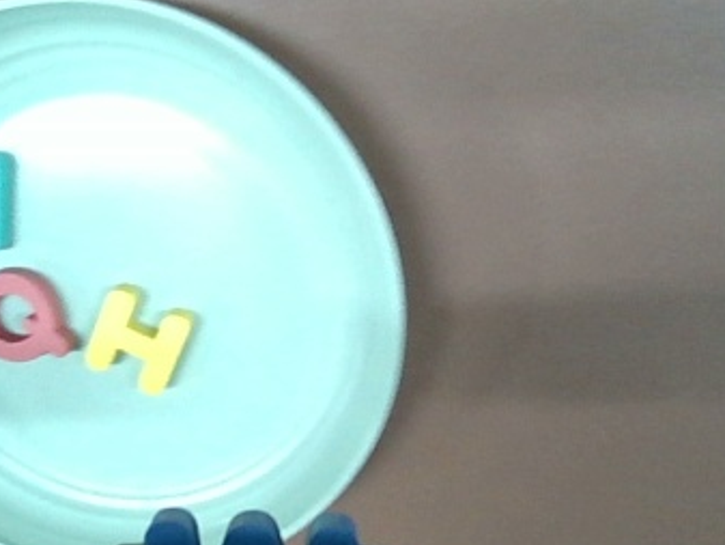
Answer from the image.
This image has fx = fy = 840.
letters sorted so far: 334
Prompt: Based on this photo, what's the distance between the mint green plate seen at <297, 162> and the surface at <97, 100>?
Response: approx. 68 millimeters

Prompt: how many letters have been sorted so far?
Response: 334 letters have been sorted so far.

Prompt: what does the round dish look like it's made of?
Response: it looks like it's made of plastic.

Prompt: How far is the surface at <396, 59> located from the surface at <599, 98>?
Response: approx. 64 millimeters

Prompt: Depth to the surface at <607, 382>, please.
Response: approx. 291 millimeters

Prompt: Tell me the distance from the viewpoint to the mint green plate seen at <297, 162>.
Response: approx. 259 millimeters

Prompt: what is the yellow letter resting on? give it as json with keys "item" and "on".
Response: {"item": "yellow letter", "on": "mint green plate"}

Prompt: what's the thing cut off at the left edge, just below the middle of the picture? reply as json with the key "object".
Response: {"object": "red letter q"}

